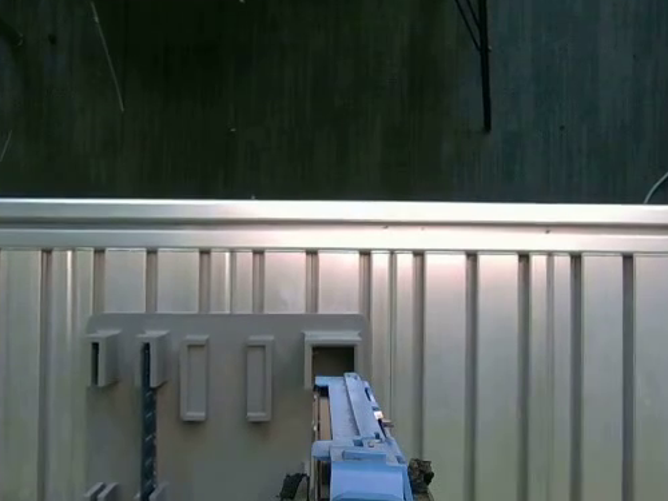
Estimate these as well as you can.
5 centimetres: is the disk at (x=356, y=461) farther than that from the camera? Yes
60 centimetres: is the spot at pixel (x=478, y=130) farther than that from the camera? Yes
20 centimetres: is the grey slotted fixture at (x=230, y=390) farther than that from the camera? Yes
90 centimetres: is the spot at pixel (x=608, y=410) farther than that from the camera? No
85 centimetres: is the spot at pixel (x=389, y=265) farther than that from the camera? No
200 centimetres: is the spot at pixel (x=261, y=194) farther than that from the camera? No
